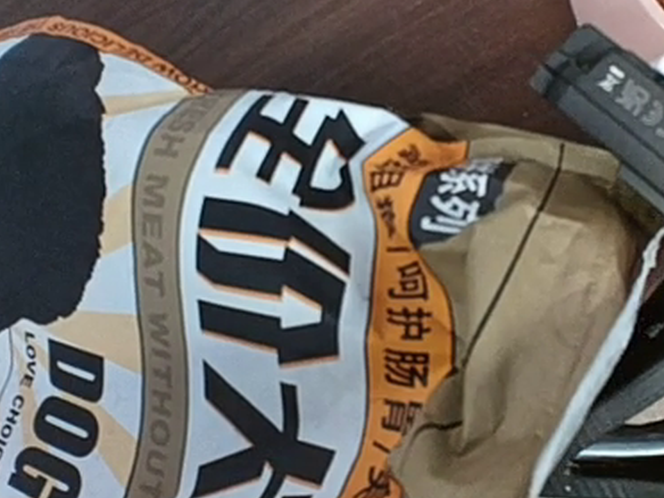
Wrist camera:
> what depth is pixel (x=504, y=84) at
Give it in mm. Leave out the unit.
295
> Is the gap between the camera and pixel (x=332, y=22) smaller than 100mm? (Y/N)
N.
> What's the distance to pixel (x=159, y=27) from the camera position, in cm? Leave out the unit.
33.7
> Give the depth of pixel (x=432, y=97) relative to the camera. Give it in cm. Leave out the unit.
30.1
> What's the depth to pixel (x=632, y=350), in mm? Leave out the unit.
153
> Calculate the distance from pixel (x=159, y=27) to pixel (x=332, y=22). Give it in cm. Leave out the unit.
10.7
